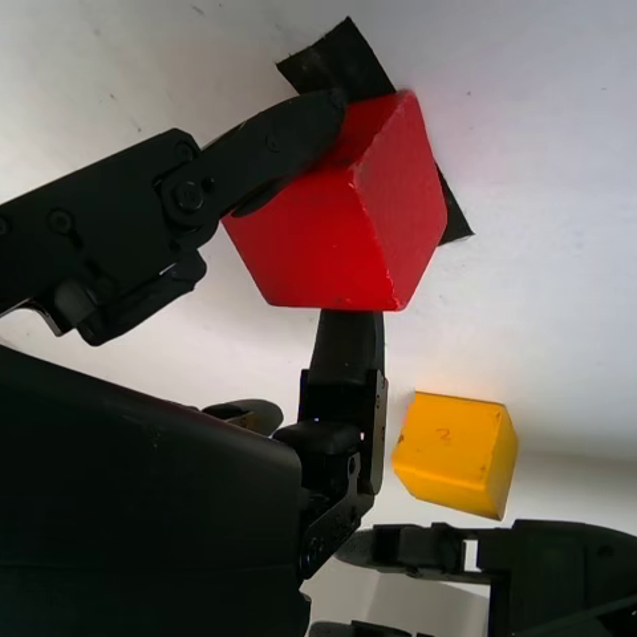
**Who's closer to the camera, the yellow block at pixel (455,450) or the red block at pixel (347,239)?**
The red block

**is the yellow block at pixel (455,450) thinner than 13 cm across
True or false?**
True

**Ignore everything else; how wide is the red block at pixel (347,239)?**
About 6.6 cm

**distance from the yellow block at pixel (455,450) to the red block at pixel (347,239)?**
About 17.7 cm

